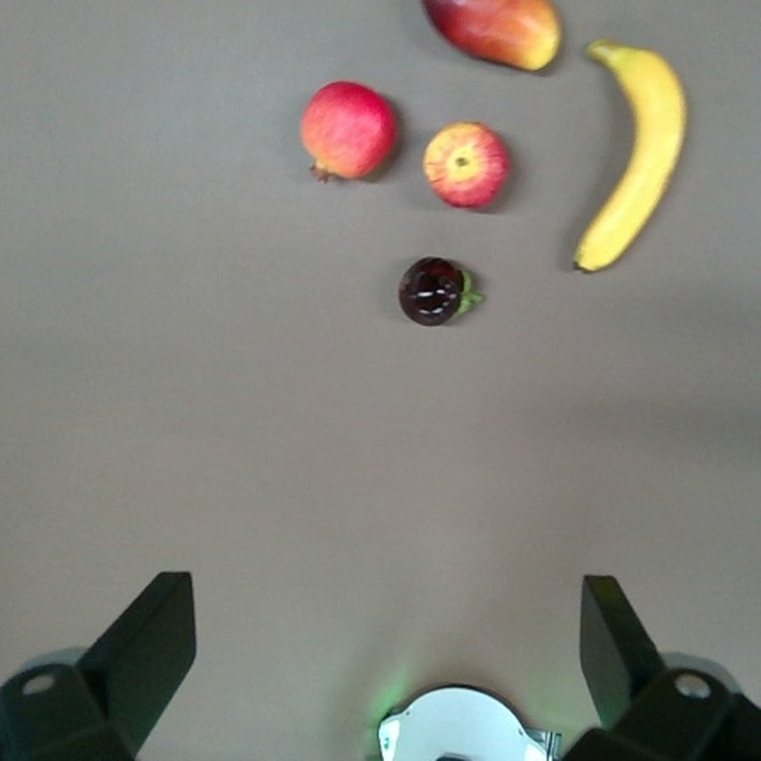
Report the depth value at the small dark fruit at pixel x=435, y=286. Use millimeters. 579
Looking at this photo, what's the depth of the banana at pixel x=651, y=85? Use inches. 20.8
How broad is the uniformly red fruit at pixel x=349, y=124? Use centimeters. 8.0
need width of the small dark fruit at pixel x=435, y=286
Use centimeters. 6.8
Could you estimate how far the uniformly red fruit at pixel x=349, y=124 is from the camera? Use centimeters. 53.5
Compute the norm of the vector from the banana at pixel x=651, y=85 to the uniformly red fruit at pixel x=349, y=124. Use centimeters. 24.6
